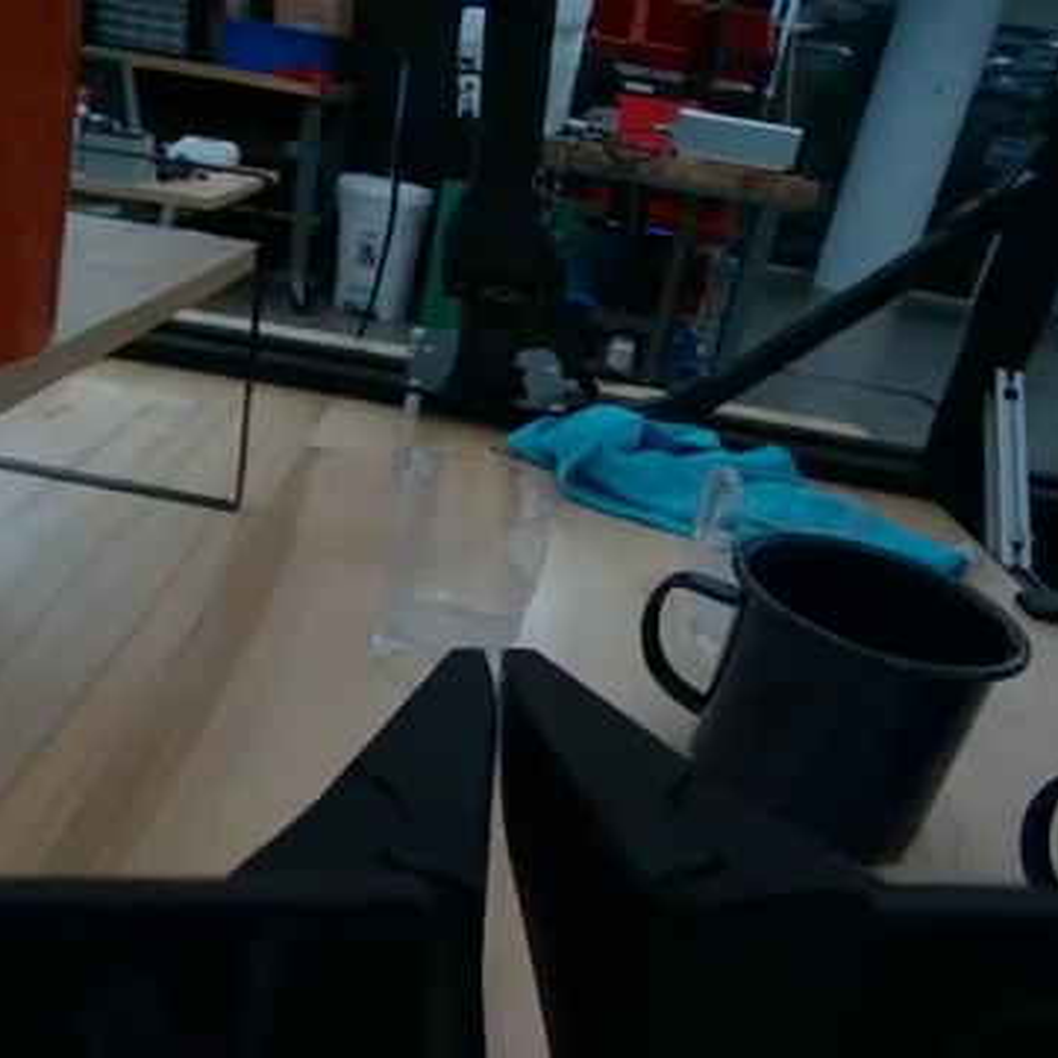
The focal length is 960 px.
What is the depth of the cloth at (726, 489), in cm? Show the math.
Actual size: about 32.9 cm
Endpoints: (513, 436), (972, 551)
Size in pixels = sqrt((972 - 513)^2 + (551 - 436)^2) = 473 px
Distance = focal length * actual size / size in pixels = 960 * 32.9 / 473 = 66.8 cm
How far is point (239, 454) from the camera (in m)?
0.593
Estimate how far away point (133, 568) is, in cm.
46.6
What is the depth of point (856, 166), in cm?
443.3
